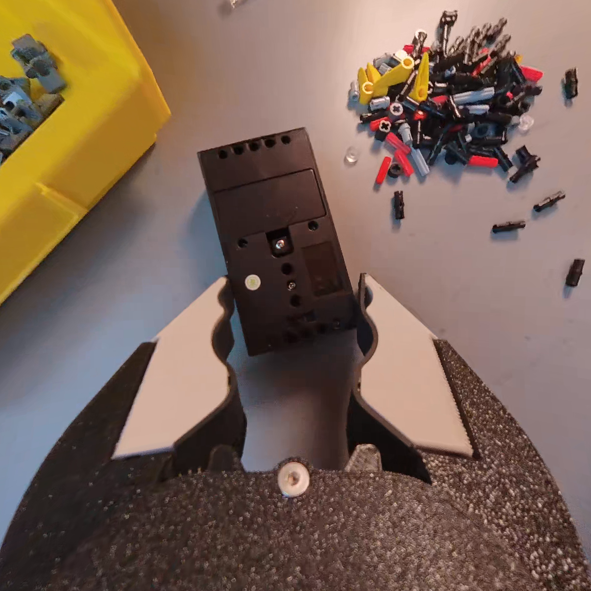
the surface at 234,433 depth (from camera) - 7.4 cm.
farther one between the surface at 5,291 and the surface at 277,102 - The surface at 277,102.
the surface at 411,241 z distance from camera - 16.0 cm.
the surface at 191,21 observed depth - 17.5 cm.
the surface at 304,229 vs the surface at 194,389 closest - The surface at 194,389.
